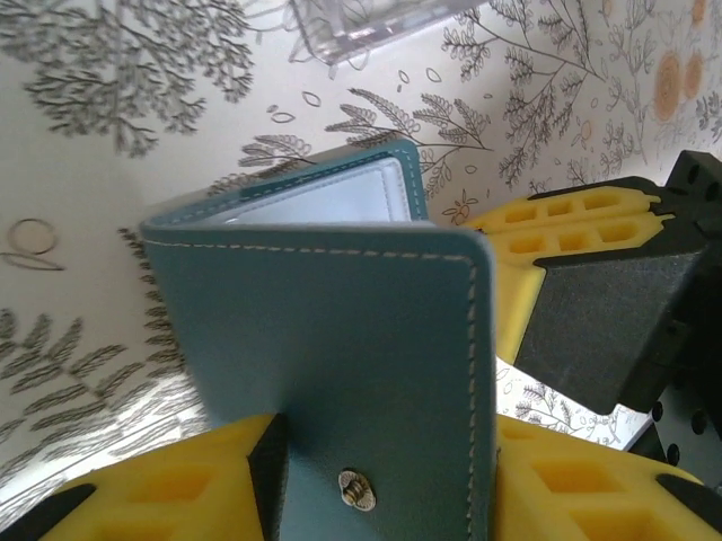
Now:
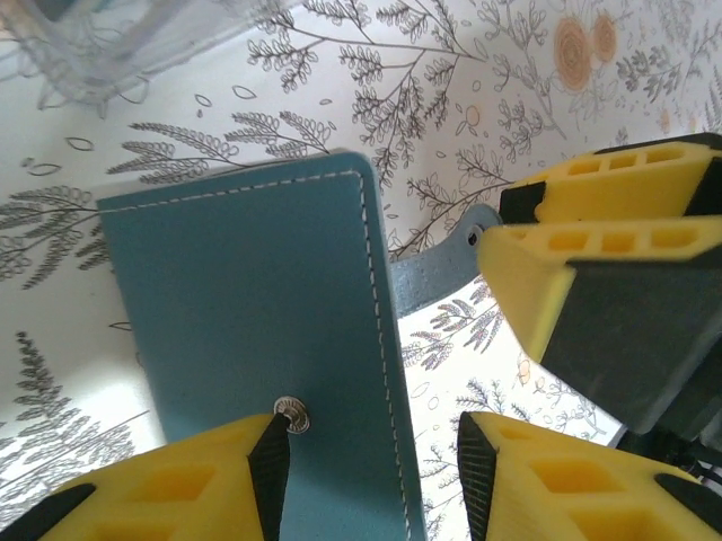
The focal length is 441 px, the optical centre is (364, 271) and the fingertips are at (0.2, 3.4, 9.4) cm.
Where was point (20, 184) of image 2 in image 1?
[264, 128]
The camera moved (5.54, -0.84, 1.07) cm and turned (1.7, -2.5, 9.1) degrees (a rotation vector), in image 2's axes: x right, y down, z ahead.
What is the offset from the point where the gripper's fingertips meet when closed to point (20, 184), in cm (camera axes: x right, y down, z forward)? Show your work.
In image 1: (264, 128)
Lens distortion: small
With the camera's turn undone = (264, 128) rotated by (-1.7, 2.5, -9.1) degrees = (265, 159)
Disparity in x = 265 - 20 = 245 px
Pixels from centre = 265 - 364 = -99 px
Depth = (focal length * move right - pixels from centre * move ahead) / disparity = (441 * 5.54 - (-99) * 1.07) / 245 = (2443.14 - (-105.93)) / 245 = 2549.07 / 245 = 10.4 cm
Right of the camera = (x - centre x) * depth / focal length = (20 - 364) * 10.4 / 441 = -8.1 cm
Down from the camera = (y - centre y) * depth / focal length = (184 - 271) * 10.4 / 441 = -2.1 cm
Offset = (right, down, depth) - fingertips = (-8.1, -2.1, 10.4) - (0.2, 3.4, 9.4) = (-8.3, -5.5, 1.0) cm
Between the fingers? no
